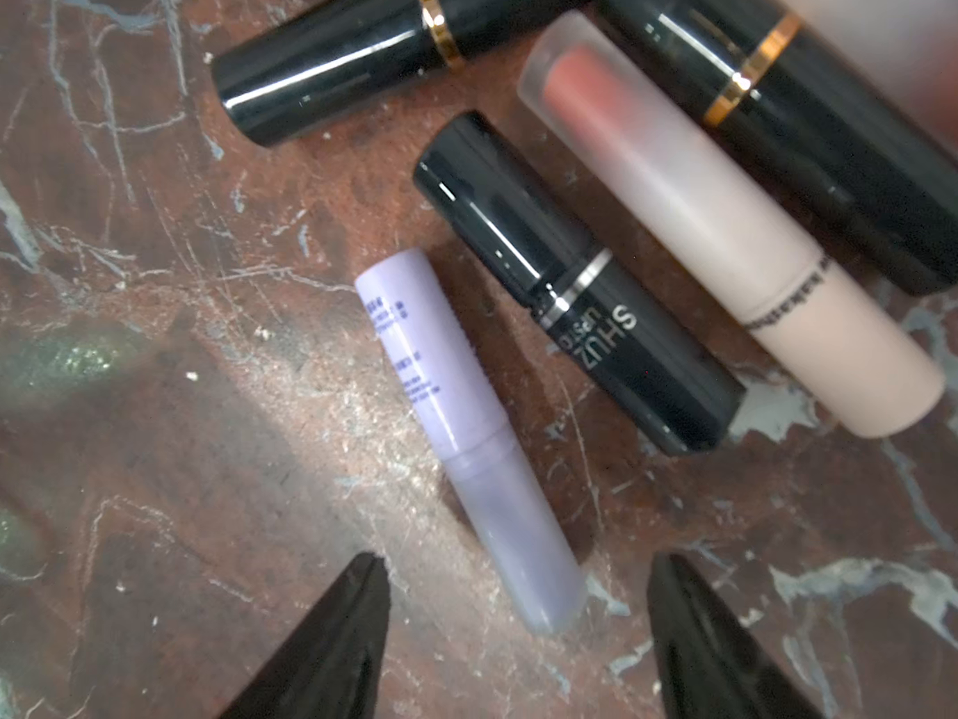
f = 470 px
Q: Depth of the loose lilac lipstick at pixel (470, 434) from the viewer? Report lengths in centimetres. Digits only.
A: 10
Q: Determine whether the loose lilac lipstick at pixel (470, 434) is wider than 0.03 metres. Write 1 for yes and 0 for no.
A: 0
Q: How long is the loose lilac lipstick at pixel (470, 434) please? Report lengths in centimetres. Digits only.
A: 8
